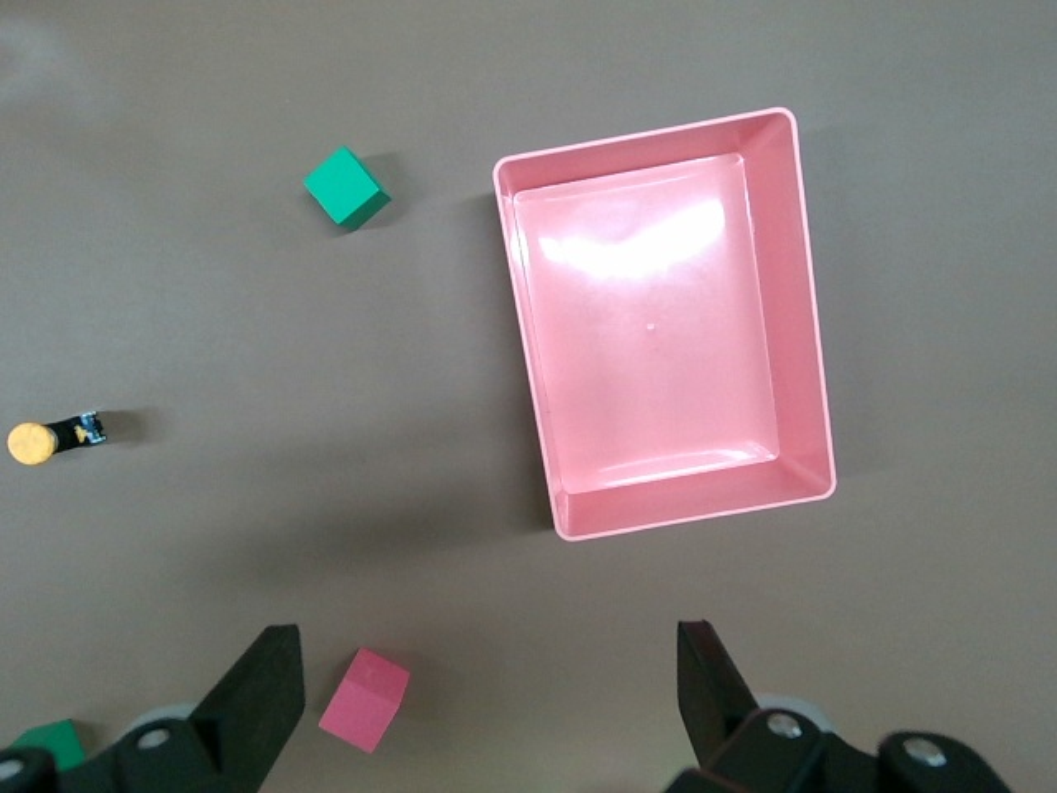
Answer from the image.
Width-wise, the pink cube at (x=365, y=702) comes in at 59 millimeters.
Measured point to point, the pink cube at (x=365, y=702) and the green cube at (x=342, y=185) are 486 millimeters apart.
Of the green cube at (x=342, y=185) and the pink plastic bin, the green cube is less tall.
